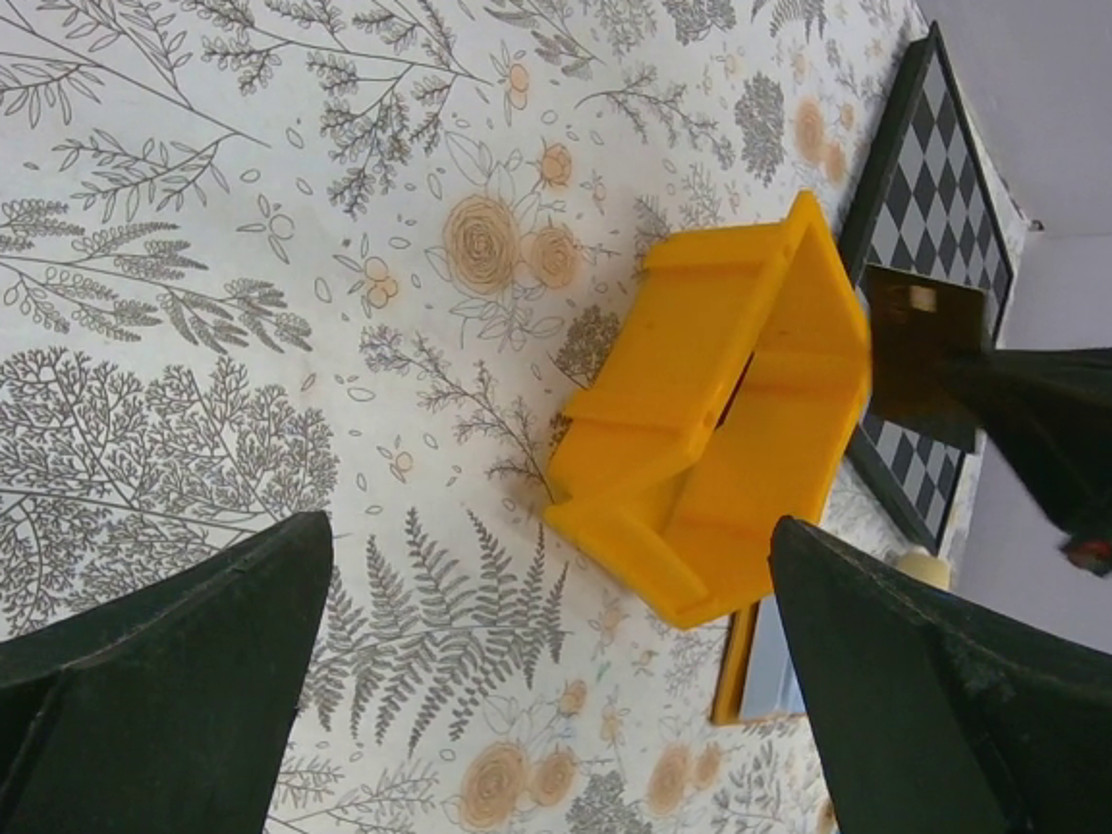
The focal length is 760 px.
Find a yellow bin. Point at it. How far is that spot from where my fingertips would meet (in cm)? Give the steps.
Where the fingertips would meet: pixel (549, 533), depth ≈ 14.9 cm
Yellow bin: pixel (674, 497), depth ≈ 41.4 cm
Ahead = object depth − fingertip depth = 41.4 − 14.9 = 26.5 cm
Right of the fingertips ≈ 6.5 cm
Down from the fingertips ≈ 1.3 cm
Total distance = √(ahead² + right² + down²) = √(26.5² + 6.5² + 1.3²) = 27.3 cm
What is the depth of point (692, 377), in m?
0.31
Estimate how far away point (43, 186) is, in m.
0.20
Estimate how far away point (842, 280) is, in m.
0.36
